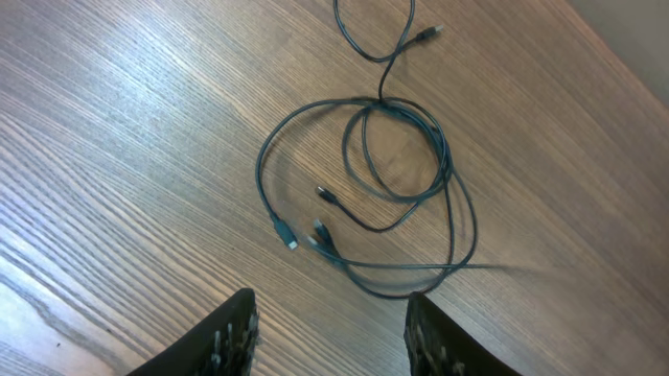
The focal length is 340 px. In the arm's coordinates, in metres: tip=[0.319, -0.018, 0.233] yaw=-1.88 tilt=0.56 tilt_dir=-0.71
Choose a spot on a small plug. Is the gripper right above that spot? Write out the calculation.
Small plug: at (429, 32)
Where the gripper would land: (273, 235)
Offset right in the image ≈ 0.168 m
Offset up in the image ≈ 0.228 m
Image right, in the arm's axes = (cos(yaw), sin(yaw)) = (cos(-1.88), sin(-1.88)) = (-0.304, -0.953)
Image up, in the arm's axes = (-sin(yaw), cos(yaw)) = (0.953, -0.304)
Move = offset right * image right + offset up * image up = 0.168 * (-0.304, -0.953) + 0.228 * (0.953, -0.304) = (0.166, -0.229) m
New position = tip + move = (0.319, -0.018) + (0.166, -0.229) = (0.485, -0.247) m
Distance to move = sqrt(0.166^2 + (-0.229)^2) = 0.283 m
Lined up (within 0.02 m)? 0.283 >= 0.02, so no
